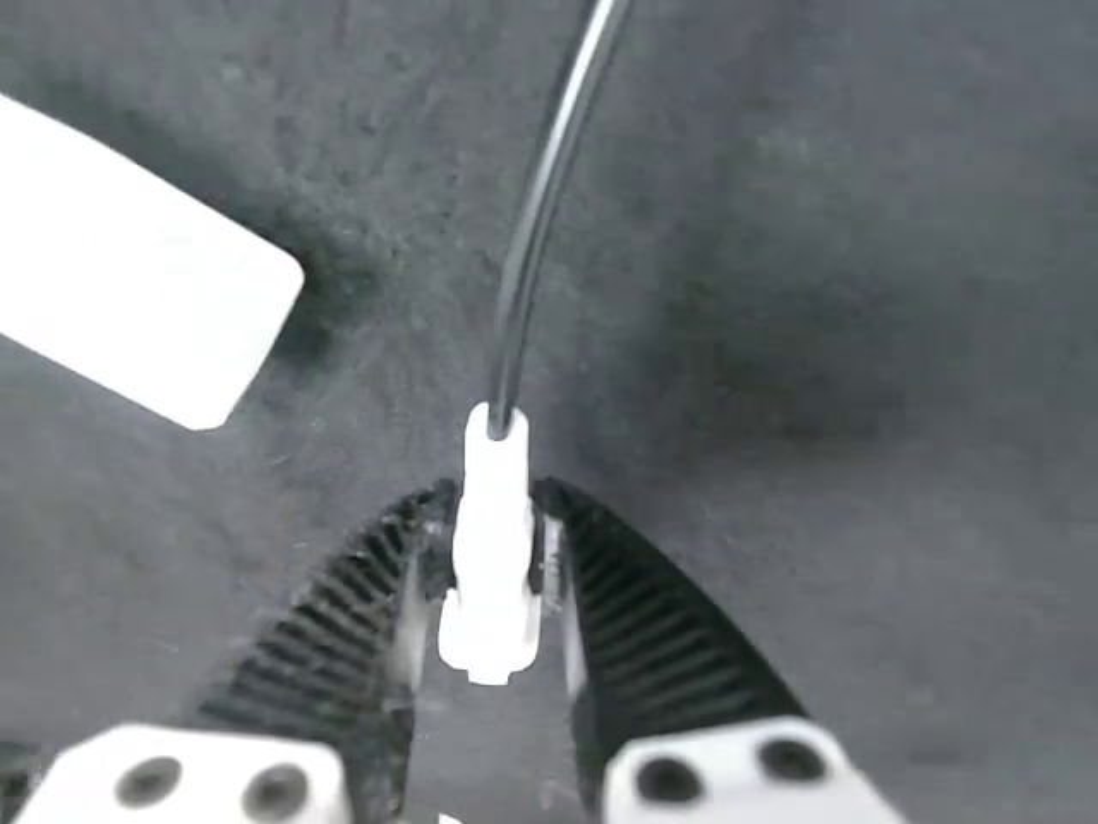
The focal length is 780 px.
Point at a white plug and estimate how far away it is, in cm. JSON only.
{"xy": [489, 630], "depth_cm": 12.2}
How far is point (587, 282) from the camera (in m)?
0.12
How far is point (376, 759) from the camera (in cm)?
8.2
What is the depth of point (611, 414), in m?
0.14
